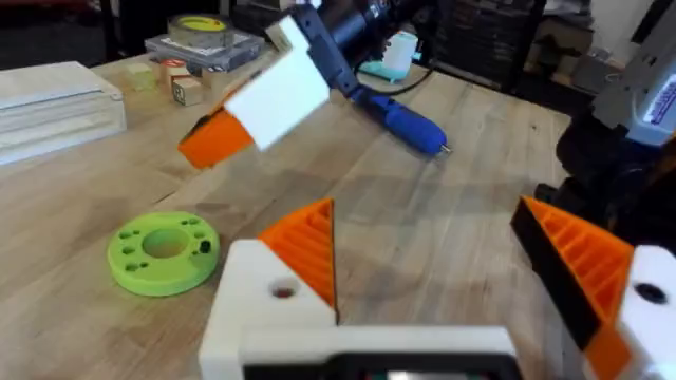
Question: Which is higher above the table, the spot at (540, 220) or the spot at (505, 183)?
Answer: the spot at (540, 220)

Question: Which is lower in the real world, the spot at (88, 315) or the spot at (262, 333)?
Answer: the spot at (88, 315)

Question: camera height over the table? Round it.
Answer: approx. 28 cm

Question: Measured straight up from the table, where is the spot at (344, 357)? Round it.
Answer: approx. 20 cm

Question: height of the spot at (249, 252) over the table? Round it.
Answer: approx. 19 cm

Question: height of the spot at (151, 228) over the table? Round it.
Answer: approx. 2 cm

